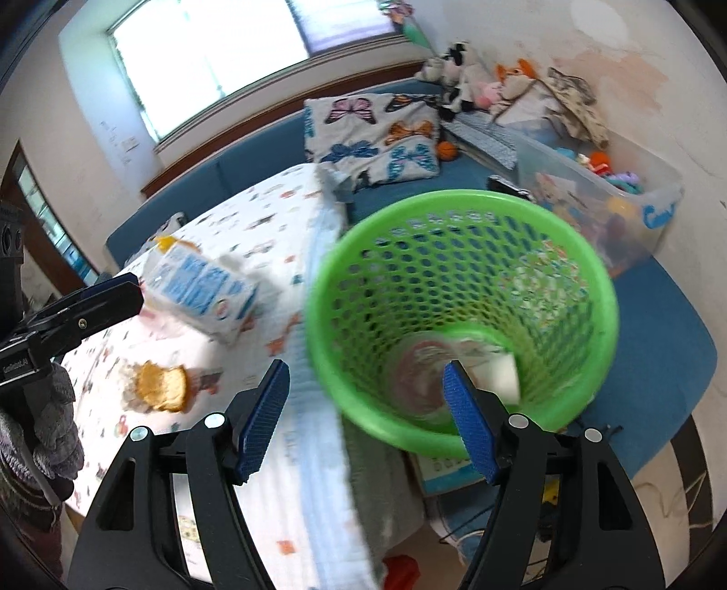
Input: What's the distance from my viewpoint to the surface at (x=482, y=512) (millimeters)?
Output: Approx. 299 millimeters
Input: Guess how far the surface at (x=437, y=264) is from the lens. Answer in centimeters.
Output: Approx. 35.9 centimeters
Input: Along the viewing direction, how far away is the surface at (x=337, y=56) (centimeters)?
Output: Approx. 138.1 centimeters
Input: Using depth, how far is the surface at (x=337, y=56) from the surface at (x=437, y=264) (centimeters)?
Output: Approx. 188.9 centimeters
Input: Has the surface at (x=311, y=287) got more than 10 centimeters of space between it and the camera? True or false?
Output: True
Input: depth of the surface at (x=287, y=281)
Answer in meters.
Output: Approx. 0.291 meters
